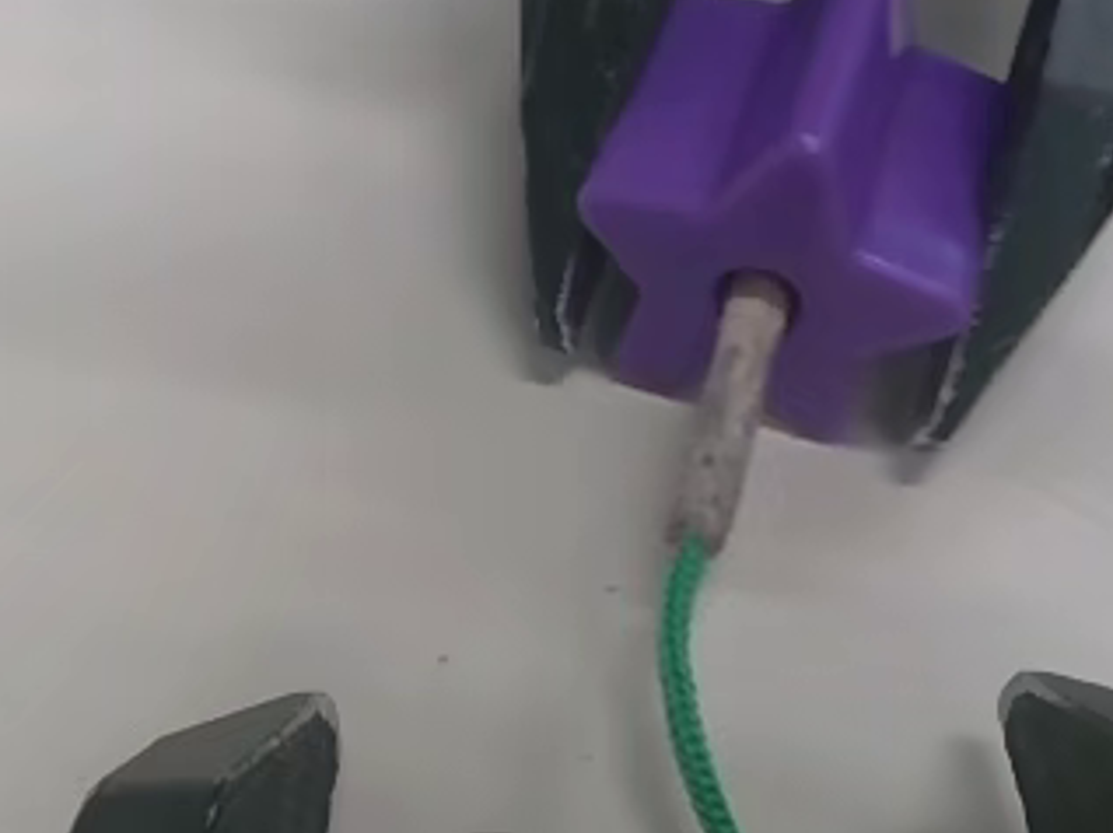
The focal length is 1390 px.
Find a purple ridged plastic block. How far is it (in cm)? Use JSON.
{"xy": [796, 145], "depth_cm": 10.2}
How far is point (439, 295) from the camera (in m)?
0.13
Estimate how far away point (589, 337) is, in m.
0.13
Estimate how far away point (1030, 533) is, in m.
0.12
